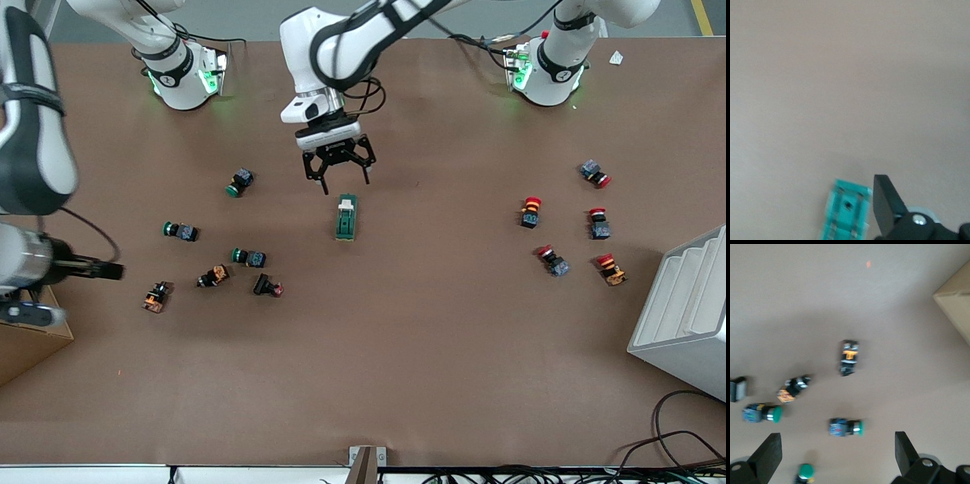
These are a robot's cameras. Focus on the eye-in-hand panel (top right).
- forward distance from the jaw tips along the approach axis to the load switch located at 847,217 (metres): 0.105
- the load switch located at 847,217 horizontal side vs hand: right
